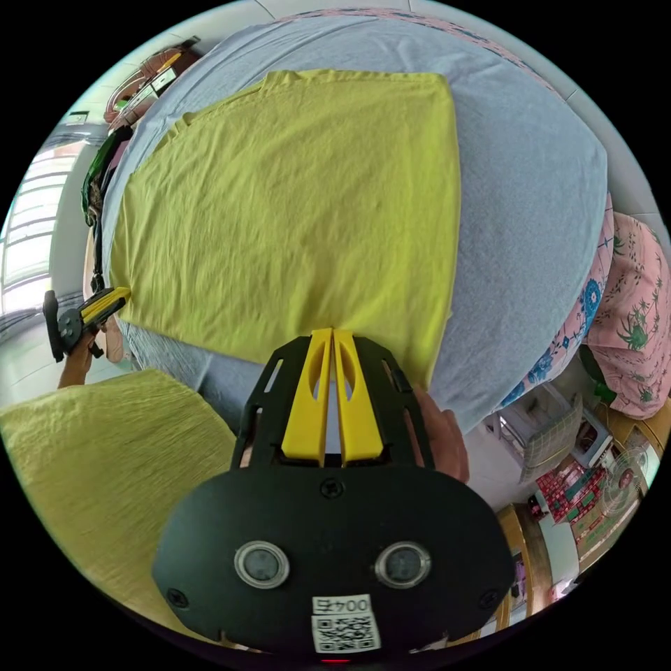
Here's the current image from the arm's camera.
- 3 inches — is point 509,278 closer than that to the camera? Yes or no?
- No.
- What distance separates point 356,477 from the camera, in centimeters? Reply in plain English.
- The range from the camera to point 356,477 is 4.7 centimeters.
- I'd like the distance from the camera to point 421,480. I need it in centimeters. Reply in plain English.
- The camera sees point 421,480 at a depth of 4.5 centimeters.
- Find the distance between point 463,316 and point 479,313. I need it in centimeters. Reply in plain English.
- The actual distance between point 463,316 and point 479,313 is close to 1.8 centimeters.
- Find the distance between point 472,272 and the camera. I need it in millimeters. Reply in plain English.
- In this image, the depth of point 472,272 is roughly 135 millimeters.
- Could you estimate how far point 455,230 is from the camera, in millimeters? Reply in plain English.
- The z-distance from the camera to point 455,230 is 125 millimeters.
